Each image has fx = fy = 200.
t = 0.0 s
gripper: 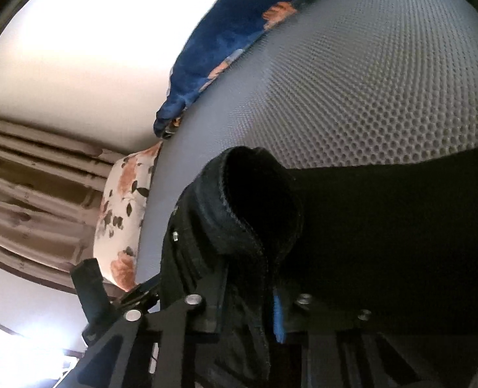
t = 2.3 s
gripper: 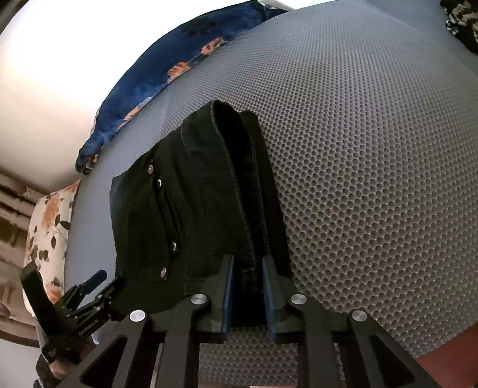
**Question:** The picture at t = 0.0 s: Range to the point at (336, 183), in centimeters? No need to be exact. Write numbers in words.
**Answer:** ten centimetres

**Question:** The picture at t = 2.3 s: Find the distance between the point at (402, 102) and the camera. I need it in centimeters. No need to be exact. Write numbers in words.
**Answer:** twelve centimetres

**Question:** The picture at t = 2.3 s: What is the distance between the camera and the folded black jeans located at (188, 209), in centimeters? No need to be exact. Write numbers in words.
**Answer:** fifteen centimetres

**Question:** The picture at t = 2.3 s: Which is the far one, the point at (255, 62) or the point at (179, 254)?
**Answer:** the point at (255, 62)

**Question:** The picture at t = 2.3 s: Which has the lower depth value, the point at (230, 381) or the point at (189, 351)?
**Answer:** the point at (189, 351)

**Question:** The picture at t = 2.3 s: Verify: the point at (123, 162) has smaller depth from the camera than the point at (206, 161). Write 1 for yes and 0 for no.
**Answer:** 0

